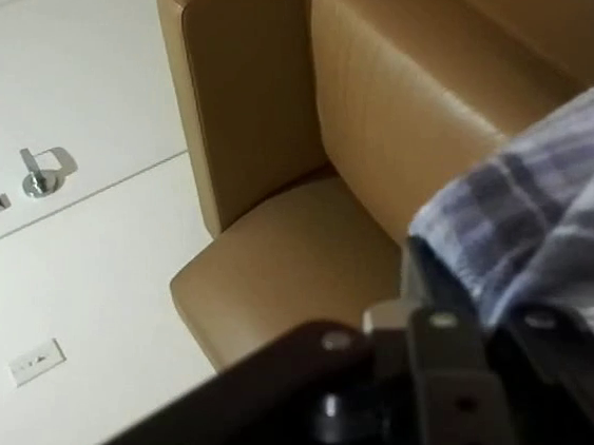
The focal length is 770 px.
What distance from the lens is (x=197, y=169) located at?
1.622 meters

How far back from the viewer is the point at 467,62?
113.8 centimetres

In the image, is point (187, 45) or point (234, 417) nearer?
point (234, 417)

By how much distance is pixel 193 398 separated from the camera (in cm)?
10.7

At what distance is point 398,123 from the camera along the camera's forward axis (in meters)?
1.299

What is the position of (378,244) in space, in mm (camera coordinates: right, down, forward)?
(165, 44, 1561)

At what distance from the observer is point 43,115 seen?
229.3 cm

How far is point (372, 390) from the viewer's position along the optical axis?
12.1 cm

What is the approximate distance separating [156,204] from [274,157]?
0.529m

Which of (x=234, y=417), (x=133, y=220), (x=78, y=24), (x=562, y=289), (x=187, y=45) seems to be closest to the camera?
(x=234, y=417)

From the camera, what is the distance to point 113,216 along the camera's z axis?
6.645 feet

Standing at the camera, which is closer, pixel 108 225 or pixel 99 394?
pixel 99 394

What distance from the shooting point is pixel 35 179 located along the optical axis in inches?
82.14

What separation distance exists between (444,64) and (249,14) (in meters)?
0.380

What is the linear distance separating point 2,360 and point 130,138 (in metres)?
0.727

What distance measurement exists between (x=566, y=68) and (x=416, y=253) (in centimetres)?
104.2

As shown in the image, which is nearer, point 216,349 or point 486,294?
point 486,294

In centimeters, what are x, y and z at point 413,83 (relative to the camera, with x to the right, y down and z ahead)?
(18.2, -21.8, 120.7)

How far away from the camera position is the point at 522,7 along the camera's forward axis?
1.203 metres

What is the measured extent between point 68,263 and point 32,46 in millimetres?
914

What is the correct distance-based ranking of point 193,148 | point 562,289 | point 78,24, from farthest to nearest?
point 78,24 → point 193,148 → point 562,289

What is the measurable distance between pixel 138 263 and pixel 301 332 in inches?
72.61

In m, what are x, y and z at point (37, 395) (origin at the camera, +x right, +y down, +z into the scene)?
(-0.568, 0.381, 1.713)
